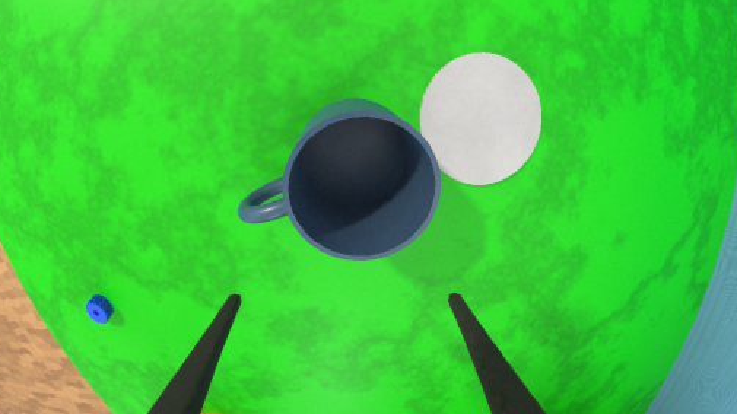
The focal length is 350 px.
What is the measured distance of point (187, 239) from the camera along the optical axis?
0.828 ft

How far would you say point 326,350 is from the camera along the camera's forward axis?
0.307 meters

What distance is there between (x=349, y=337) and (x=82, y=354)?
0.334m

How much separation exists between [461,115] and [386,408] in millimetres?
319

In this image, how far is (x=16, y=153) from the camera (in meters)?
0.203

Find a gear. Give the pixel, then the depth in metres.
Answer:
[99, 308], 0.255 metres

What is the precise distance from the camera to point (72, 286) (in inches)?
10.21

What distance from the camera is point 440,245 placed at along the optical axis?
0.274 metres

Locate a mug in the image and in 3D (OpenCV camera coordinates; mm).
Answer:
(353, 182), at (-10, -17, 244)

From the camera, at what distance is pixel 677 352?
1.365 feet

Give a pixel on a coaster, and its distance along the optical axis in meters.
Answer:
[480, 118], 0.234 meters

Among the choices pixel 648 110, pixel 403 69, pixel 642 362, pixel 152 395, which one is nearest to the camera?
pixel 403 69

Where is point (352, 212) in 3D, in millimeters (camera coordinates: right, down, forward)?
(-11, 3, 238)

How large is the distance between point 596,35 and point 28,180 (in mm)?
514

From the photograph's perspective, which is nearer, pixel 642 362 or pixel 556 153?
pixel 556 153

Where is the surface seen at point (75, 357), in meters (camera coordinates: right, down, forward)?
(-0.364, 0.190, 0.297)

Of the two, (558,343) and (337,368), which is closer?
(337,368)

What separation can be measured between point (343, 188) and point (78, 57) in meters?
0.238

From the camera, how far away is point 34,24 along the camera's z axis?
0.165 metres

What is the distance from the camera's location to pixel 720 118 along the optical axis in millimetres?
255
